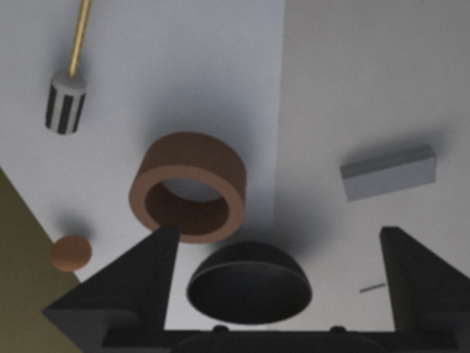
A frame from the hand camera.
Q1. The bowl at pixel (249, 285): nearer than 5.8 inches to the end effector's fingertips? Write 1 for yes and 0 for no.
A1. 0

Q2. gripper to the screwdriver at pixel (69, 80): go left or go right?
A2. left

Q3. What's the approach-axis offset to the roll of tape at pixel (194, 164) from the fingertips? No need to be exact.
A3. 5 inches

Q4. After going 4 inches forward, am I still short of the driver bit at pixel (372, 288)? Write 1 for yes and 0 for no.
A4. 1

Q5. The gripper needs to line up with the roll of tape at pixel (194, 164); what side-to-side move does that take? No need to be exact.
A5. 3 inches left

Q6. Horizontal alignment with the ball at pixel (70, 253) requires moving which way, left or right?
A6. left

